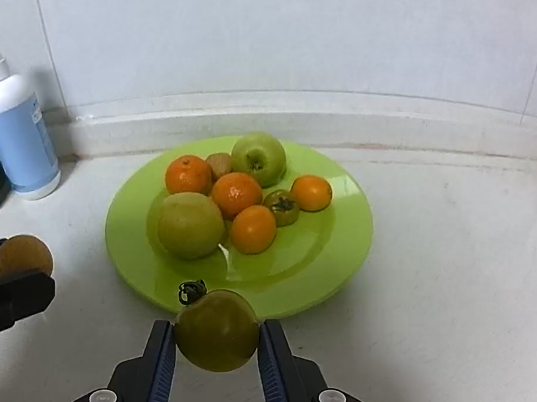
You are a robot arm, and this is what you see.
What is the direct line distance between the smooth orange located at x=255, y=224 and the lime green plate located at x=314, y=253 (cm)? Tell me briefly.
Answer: Somewhere around 5.2 centimeters.
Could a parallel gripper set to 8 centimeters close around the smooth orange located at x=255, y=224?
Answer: yes
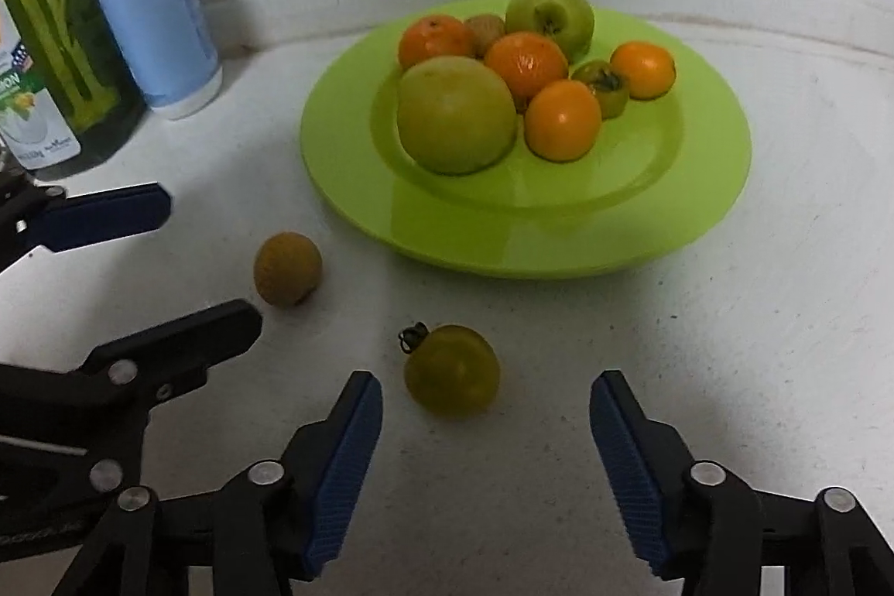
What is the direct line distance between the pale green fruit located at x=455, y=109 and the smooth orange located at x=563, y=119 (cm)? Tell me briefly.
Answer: Somewhere around 4.7 centimeters.
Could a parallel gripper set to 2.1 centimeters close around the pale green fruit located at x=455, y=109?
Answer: no
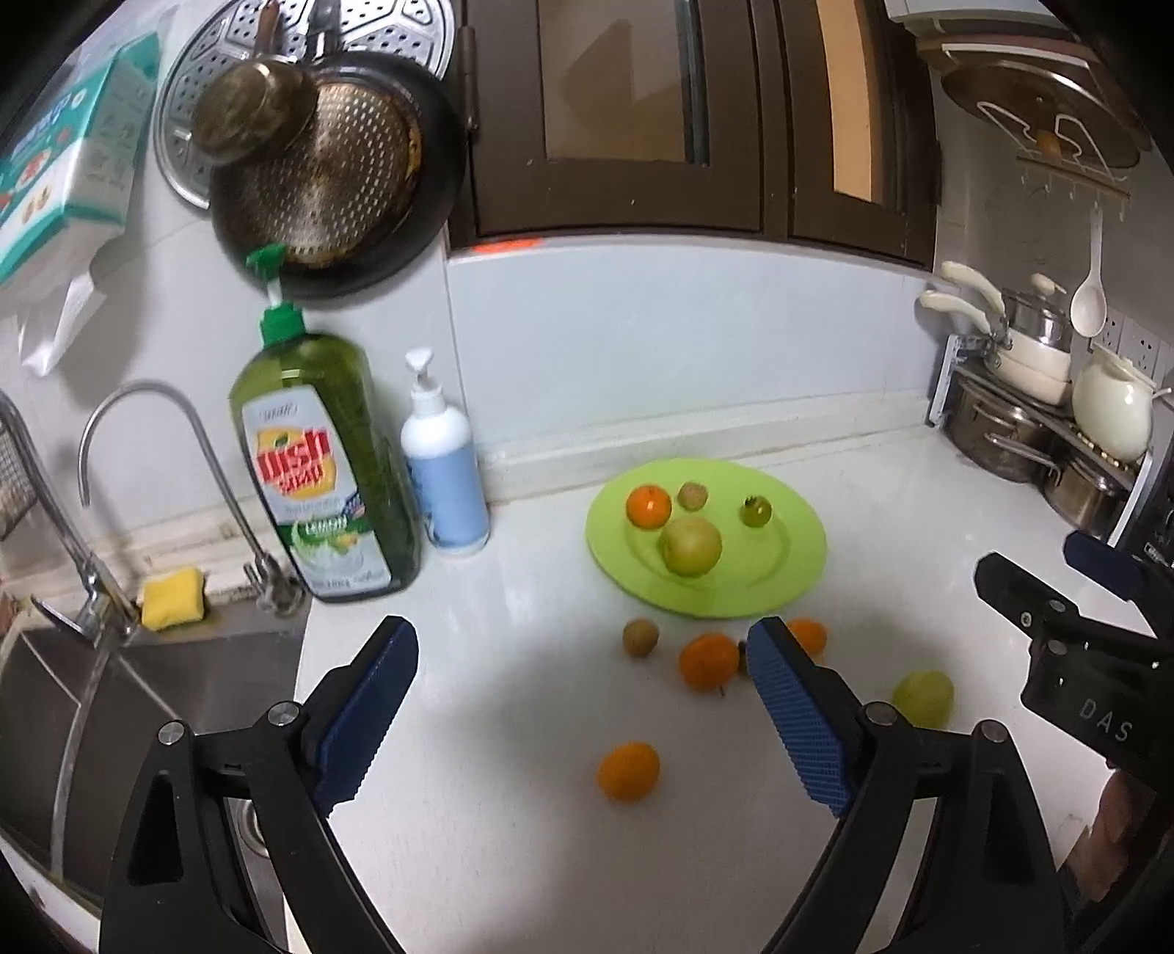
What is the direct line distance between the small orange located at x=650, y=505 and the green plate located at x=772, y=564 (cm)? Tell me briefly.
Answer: Somewhere around 12.4 centimeters.
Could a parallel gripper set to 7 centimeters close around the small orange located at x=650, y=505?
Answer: yes
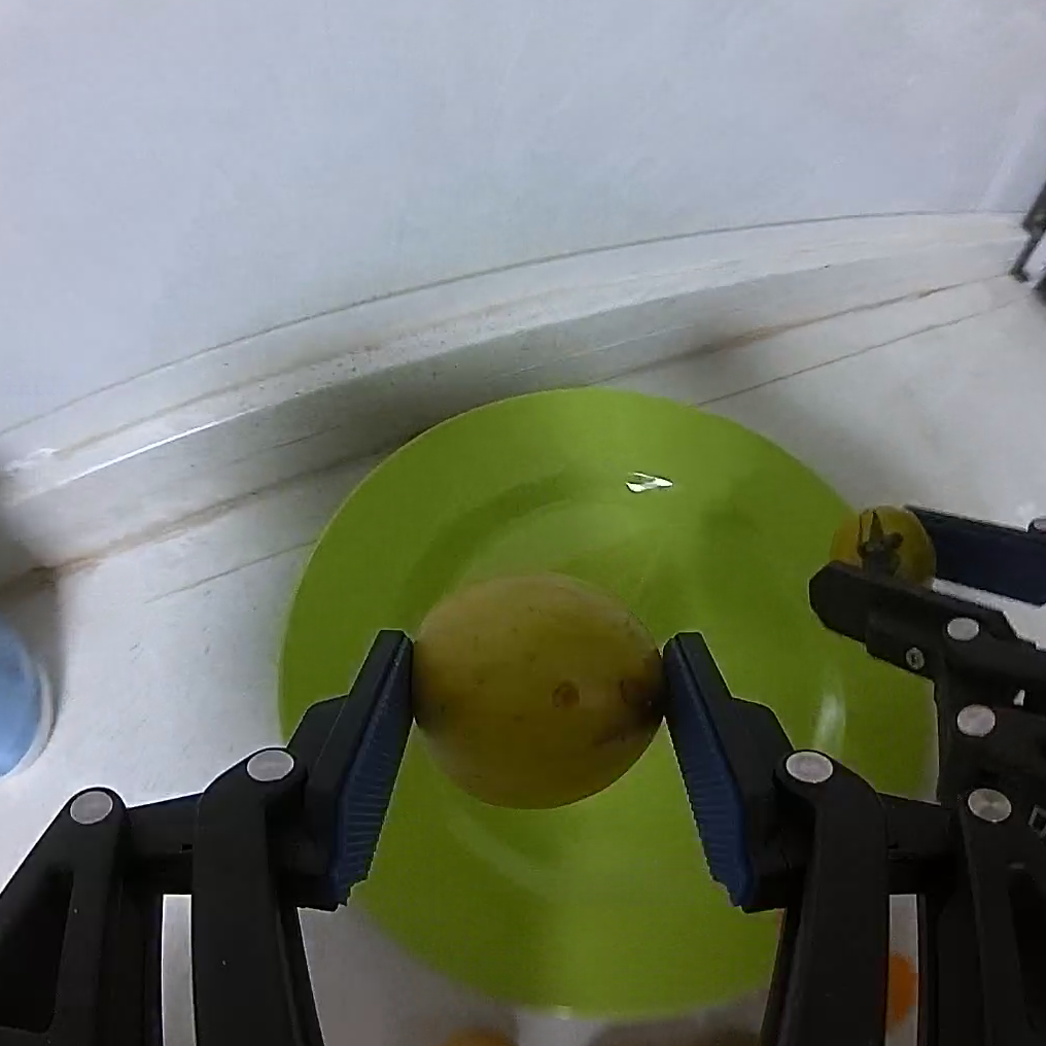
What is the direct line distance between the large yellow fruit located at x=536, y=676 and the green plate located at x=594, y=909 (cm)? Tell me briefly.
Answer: Somewhere around 11.0 centimeters.
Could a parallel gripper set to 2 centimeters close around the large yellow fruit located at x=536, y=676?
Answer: no
